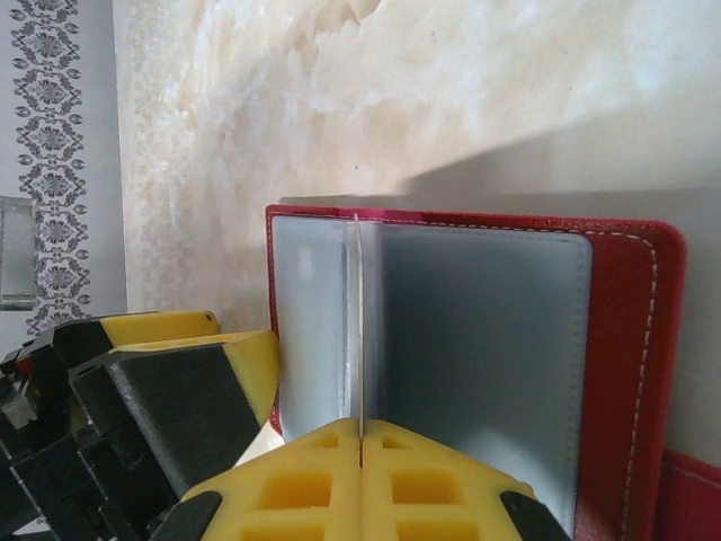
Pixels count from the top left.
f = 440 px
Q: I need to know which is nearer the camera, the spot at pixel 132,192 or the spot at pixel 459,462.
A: The spot at pixel 459,462, it seems.
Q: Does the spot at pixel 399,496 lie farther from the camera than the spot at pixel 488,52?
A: No
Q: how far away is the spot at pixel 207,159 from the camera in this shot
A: The spot at pixel 207,159 sits about 277 millimeters away.
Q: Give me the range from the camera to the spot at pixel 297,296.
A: 170 millimeters.
